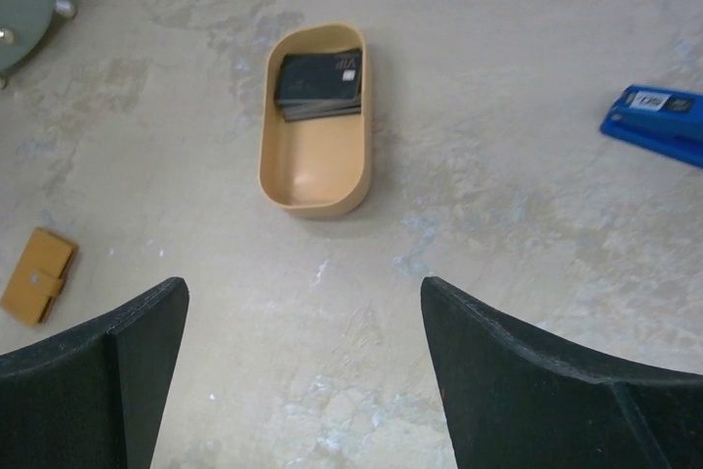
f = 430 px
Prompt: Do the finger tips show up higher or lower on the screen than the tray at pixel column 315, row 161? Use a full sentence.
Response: In the picture, the finger tips appear lower than the tray at pixel column 315, row 161.

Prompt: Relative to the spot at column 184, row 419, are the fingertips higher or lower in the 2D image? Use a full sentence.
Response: In the 2D image, the fingertips appear higher than the spot at column 184, row 419.

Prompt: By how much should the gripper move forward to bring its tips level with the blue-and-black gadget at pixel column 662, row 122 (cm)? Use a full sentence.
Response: Along the tool axis, the blue-and-black gadget at pixel column 662, row 122 sits beyond the tool tip by 17.6 centimeters.

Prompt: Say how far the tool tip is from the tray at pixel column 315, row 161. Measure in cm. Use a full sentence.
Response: The gap between the jaw tips and the tray at pixel column 315, row 161 is about 29.4 centimeters.

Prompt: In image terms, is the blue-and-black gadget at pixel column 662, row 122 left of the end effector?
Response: no

